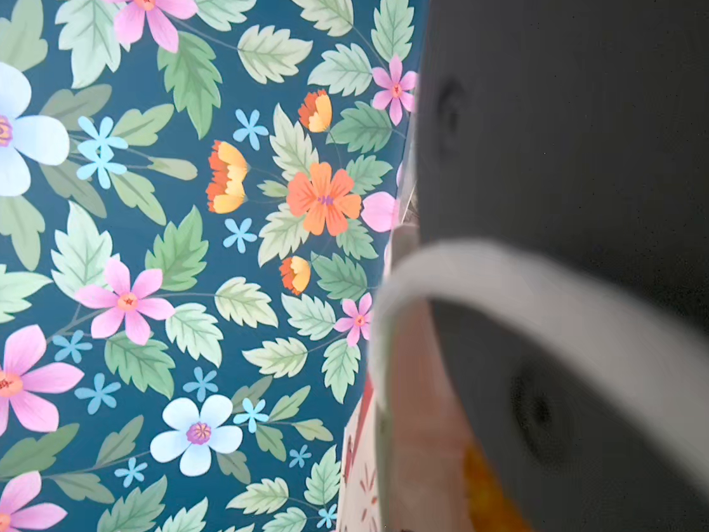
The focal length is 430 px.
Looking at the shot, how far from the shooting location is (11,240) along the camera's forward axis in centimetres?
36.9

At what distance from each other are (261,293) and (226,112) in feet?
0.54

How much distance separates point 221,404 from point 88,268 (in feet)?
0.56

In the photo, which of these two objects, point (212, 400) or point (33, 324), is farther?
point (212, 400)

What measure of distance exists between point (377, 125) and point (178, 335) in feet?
0.95

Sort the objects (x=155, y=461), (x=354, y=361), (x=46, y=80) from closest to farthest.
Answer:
(x=46, y=80), (x=155, y=461), (x=354, y=361)

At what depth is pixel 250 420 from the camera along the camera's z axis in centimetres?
47.3

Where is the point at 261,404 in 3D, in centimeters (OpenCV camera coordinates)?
(-10.3, 14.6, 47.6)

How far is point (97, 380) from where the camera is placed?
1.336ft

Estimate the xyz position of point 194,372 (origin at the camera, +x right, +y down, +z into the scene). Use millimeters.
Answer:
(-161, 104, 442)

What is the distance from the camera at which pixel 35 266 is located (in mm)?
378

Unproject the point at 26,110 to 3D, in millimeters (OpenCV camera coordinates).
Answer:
(-246, -107, 364)

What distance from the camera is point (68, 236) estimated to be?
15.16 inches

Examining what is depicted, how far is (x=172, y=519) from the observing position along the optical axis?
0.45 meters

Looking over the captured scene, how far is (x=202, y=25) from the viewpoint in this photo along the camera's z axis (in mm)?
405

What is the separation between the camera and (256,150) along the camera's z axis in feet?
1.43

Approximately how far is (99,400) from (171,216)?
0.568 feet

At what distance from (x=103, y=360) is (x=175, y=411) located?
0.08 metres

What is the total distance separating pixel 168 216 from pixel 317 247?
144mm

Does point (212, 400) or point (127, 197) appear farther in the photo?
point (212, 400)

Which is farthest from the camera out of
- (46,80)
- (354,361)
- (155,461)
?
(354,361)

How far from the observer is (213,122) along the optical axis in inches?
16.49

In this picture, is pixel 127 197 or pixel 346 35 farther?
pixel 346 35
